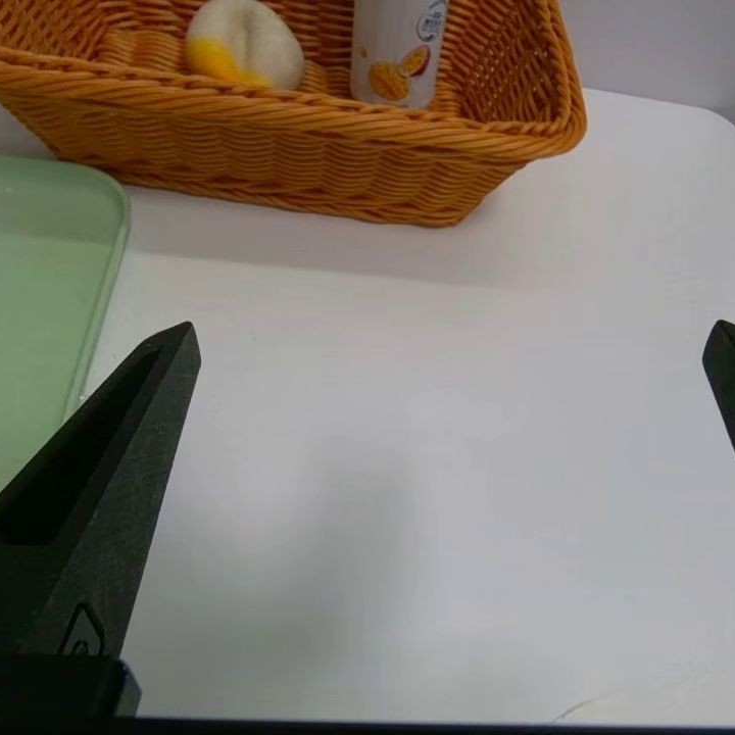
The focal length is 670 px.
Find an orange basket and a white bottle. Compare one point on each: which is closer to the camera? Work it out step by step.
Orange basket: pixel (302, 149), depth: about 30.8 cm
White bottle: pixel (393, 32), depth: about 34.5 cm
Depths: 30.8 < 34.5
Closer: orange basket
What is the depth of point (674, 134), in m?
0.478
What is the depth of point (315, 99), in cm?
27.9
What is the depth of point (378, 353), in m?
0.322
